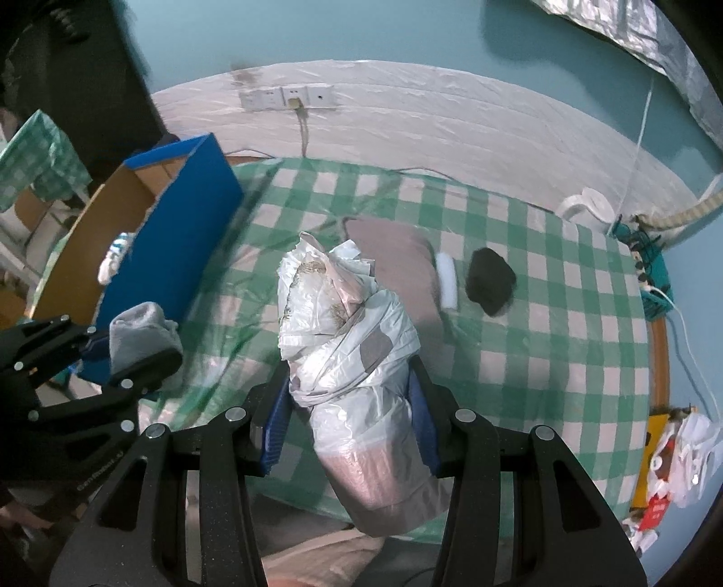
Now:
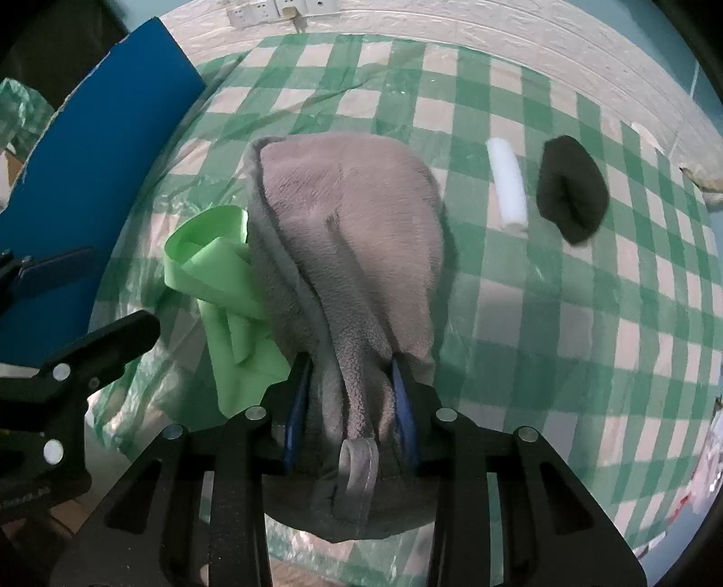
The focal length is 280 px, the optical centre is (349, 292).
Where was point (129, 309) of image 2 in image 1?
[206, 358]
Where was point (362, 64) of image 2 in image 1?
[358, 194]
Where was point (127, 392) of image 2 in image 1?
[202, 412]
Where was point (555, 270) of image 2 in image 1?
[477, 332]
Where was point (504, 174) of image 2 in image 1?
[444, 277]
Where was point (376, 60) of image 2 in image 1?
[367, 192]
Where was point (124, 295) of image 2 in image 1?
[201, 348]
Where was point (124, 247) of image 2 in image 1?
[196, 315]
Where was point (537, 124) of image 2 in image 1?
[474, 233]
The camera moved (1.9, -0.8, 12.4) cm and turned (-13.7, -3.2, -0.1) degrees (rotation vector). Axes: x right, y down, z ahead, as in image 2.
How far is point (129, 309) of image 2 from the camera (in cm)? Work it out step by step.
In image 1: (206, 358)
Lens distortion: too large to triangulate
Depth by eye ≈ 14.8 cm
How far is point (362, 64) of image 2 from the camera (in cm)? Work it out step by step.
In image 1: (358, 194)
Lens distortion: too large to triangulate
Depth by eye ≈ 18.1 cm
